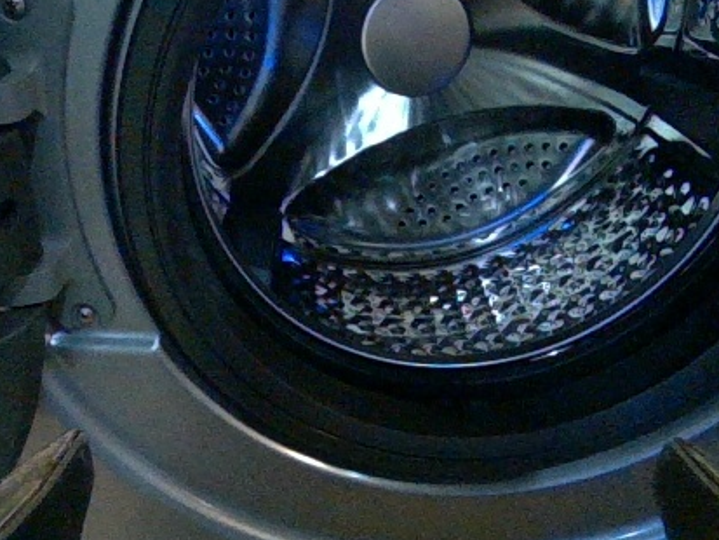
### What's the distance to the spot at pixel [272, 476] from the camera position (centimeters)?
40.4 centimeters from the camera.

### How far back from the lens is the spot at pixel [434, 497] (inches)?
Approximately 16.3 inches.

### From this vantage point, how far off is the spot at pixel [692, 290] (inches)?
Roughly 17.2 inches.

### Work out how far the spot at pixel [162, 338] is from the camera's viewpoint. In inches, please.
Approximately 14.0 inches.

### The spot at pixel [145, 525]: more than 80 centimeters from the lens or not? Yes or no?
No.

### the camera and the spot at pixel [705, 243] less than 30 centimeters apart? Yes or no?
No.

